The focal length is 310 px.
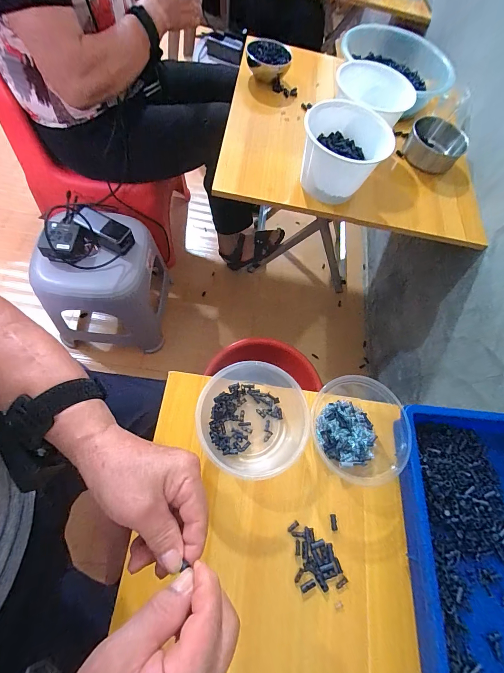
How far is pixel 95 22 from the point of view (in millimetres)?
635

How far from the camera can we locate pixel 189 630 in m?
0.192

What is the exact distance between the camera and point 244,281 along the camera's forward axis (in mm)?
1159

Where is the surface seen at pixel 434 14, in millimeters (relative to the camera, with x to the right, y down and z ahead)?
(662, -1168, 1107)

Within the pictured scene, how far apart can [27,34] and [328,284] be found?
1.019m

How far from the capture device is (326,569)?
1.235 ft

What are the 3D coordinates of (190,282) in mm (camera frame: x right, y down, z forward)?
(-226, -200, 1131)

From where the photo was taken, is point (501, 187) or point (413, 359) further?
point (413, 359)

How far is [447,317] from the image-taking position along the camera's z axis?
2.439 feet

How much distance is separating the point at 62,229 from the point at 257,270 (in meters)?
0.647

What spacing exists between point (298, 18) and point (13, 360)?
1674mm

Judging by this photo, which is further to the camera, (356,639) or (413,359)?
(413,359)

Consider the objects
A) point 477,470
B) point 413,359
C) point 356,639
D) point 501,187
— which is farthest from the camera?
point 413,359

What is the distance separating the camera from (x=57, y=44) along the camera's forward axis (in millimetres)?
560

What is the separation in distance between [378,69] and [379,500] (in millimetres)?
845

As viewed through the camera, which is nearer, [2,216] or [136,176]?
[136,176]

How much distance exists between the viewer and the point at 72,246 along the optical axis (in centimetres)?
72.2

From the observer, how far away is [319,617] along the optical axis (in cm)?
36.0

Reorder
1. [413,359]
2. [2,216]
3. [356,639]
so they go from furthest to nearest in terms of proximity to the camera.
[2,216]
[413,359]
[356,639]

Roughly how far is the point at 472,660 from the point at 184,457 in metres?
0.431

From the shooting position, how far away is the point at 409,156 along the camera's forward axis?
29.24 inches

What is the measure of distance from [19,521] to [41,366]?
0.187 metres

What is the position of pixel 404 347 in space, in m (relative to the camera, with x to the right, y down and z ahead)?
(0.450, 0.033, 0.898)
